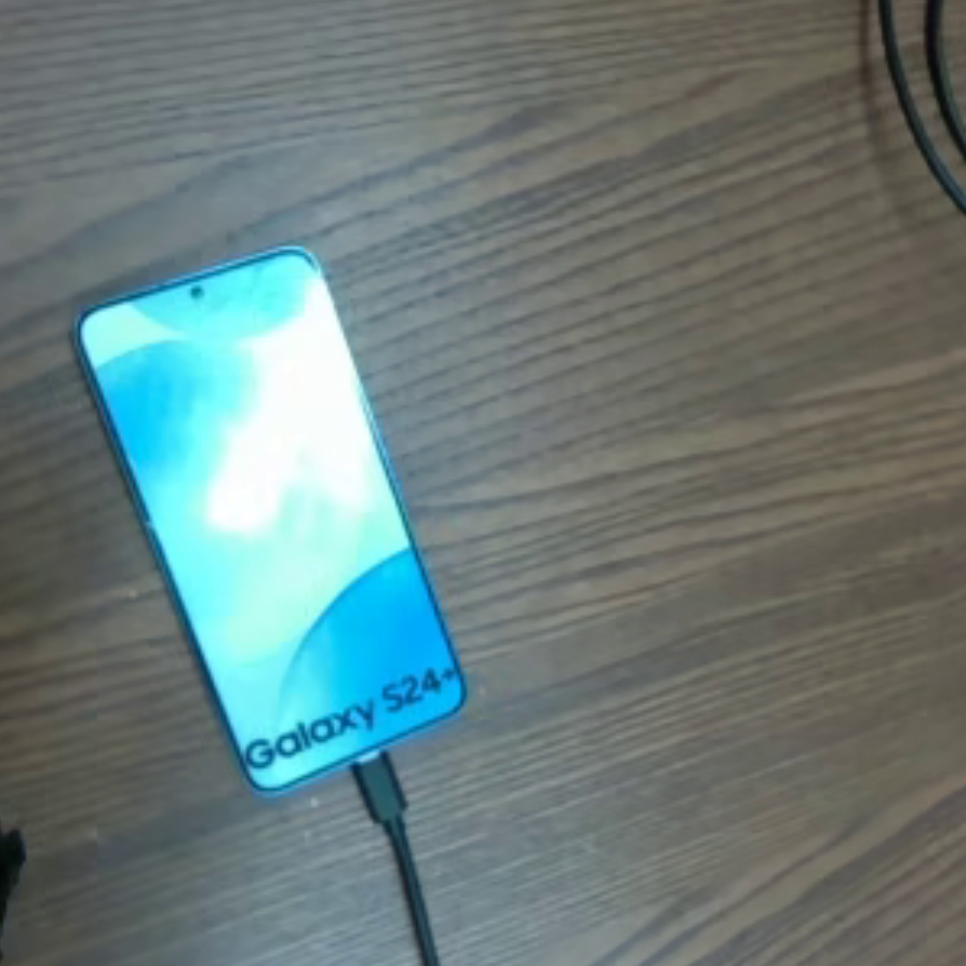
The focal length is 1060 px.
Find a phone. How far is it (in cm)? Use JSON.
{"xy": [212, 354], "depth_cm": 31.6}
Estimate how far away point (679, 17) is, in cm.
37.3
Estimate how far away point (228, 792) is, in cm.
32.8
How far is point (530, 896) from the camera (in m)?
0.361
